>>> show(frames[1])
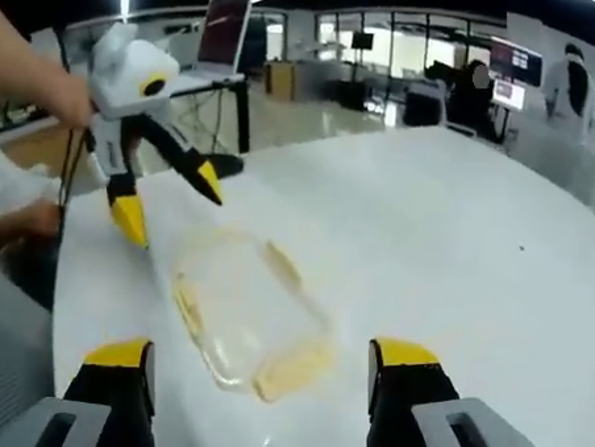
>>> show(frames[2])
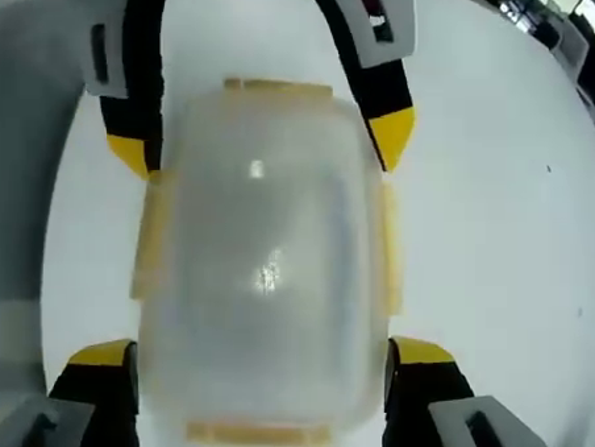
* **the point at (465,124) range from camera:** 0.258 m
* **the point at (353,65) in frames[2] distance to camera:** 0.085 m
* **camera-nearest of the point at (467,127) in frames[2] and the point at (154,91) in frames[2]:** the point at (154,91) in frames[2]
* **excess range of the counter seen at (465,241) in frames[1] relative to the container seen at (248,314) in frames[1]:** 0.112 m
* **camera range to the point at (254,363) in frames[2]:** 0.132 m
